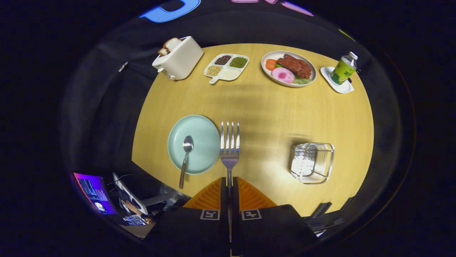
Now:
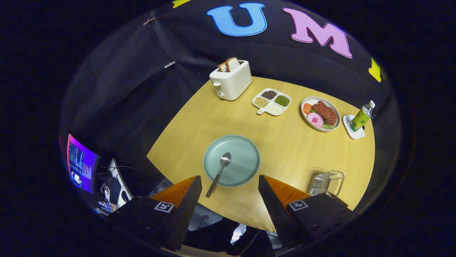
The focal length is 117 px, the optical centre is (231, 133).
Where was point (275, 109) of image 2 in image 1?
[230, 73]
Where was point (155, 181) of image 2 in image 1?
hidden
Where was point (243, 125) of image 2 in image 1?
[198, 101]
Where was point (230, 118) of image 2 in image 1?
[185, 97]
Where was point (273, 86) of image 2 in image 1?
[227, 51]
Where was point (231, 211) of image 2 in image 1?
hidden
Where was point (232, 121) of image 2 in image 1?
[187, 100]
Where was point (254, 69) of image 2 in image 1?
[203, 40]
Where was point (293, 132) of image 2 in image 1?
[255, 95]
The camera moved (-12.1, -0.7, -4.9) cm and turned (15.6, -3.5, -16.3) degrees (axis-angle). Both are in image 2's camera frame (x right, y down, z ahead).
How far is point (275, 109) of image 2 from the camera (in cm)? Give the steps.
Same point in image 1: (230, 73)
Lens distortion: too large to triangulate
Depth ≈ 48.9 cm
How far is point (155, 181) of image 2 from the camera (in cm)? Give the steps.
Same point in image 1: hidden, so can't triangulate
Depth ≈ 102.5 cm
